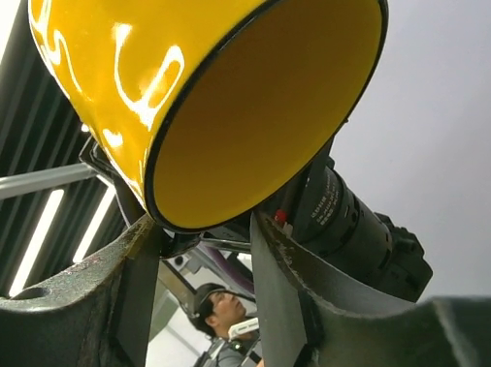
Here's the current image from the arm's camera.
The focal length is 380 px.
side-to-side offset of the yellow mug @ x=212, y=53 from fingertips
Answer: Right: 0.3cm
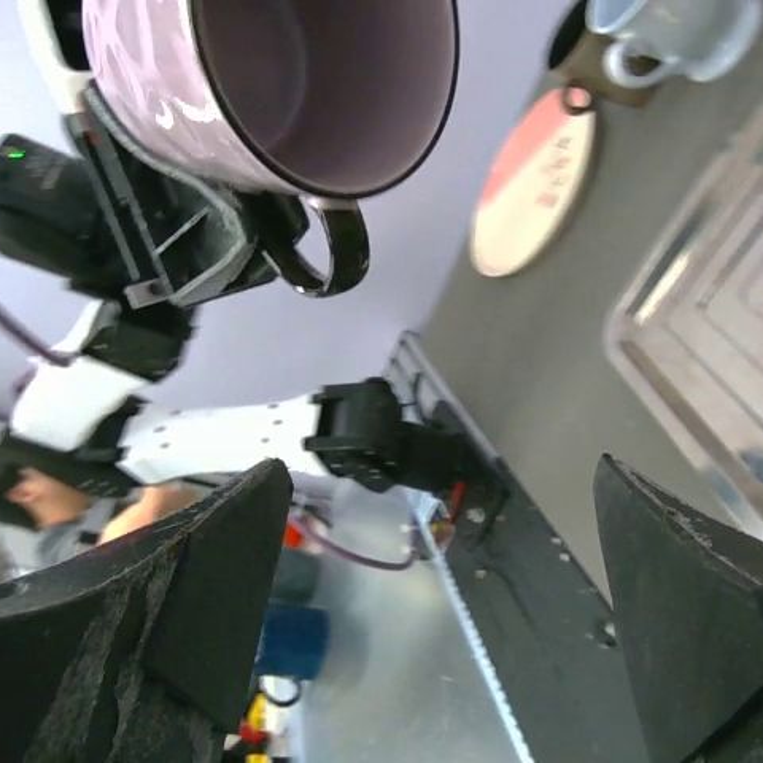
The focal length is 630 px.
side-to-side offset of the lilac mug @ x=310, y=99 from fingertips
[A] right: 5.0cm [B] left: 5.0cm
Answer: [B] left: 5.0cm
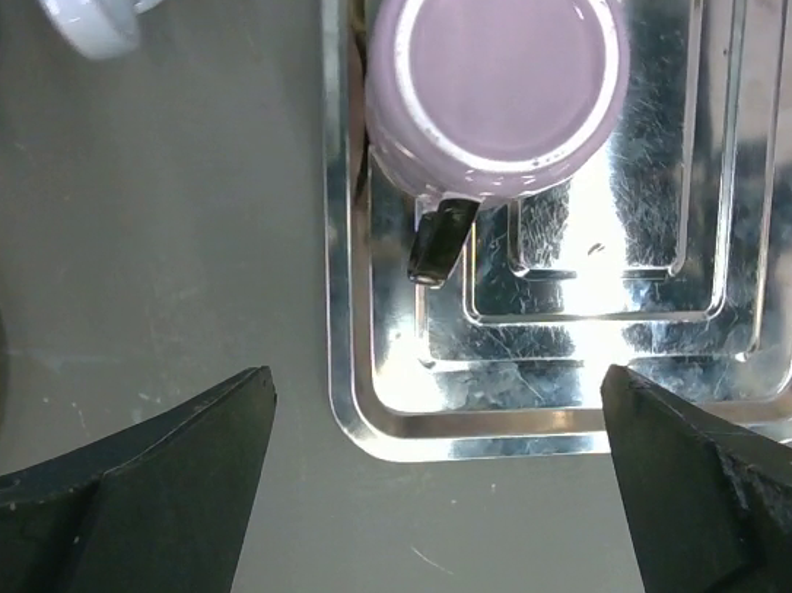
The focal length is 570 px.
side-to-side offset of the mug @ x=498, y=75 from fingertips
Answer: Right: 1.9cm
